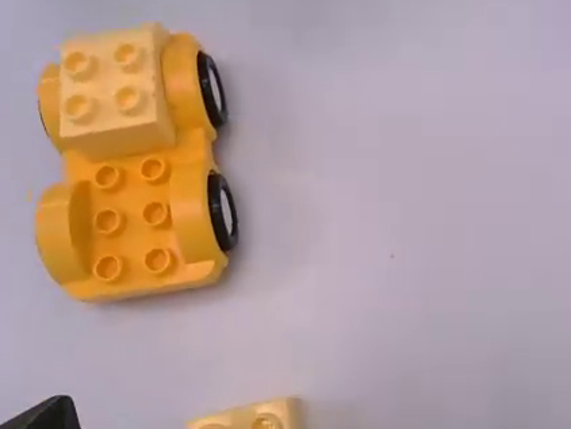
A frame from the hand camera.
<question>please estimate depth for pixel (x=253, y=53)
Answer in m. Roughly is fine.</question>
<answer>I'd say 0.22 meters.</answer>
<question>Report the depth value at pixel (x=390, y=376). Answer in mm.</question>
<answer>Approximately 172 millimeters.</answer>
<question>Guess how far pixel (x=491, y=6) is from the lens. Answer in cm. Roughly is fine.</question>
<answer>Looks like 21 centimeters.</answer>
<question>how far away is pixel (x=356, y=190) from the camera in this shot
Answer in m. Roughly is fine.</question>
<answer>That's 0.19 meters.</answer>
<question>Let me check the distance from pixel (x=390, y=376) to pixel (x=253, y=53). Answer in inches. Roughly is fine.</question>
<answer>Just about 5 inches.</answer>
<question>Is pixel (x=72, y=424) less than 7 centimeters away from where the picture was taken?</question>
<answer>Nope</answer>
